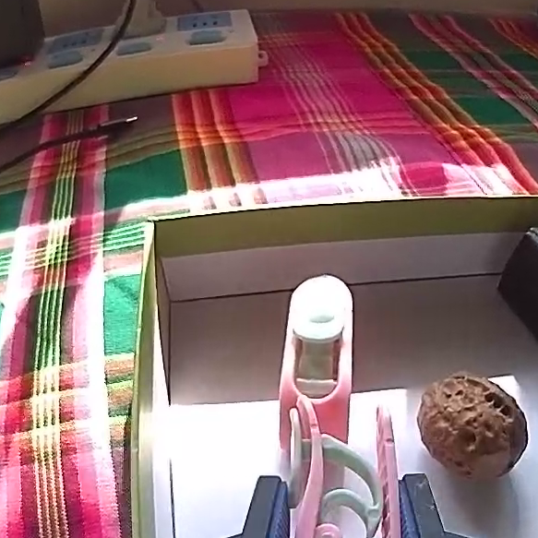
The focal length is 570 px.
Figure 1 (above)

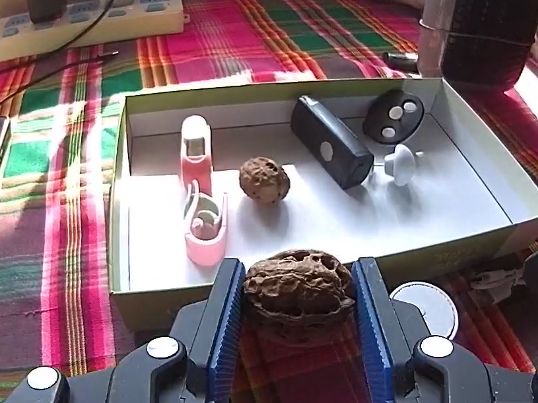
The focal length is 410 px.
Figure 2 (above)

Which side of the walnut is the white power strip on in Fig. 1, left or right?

left

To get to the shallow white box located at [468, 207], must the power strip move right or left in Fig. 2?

right

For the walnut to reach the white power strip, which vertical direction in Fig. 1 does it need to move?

up

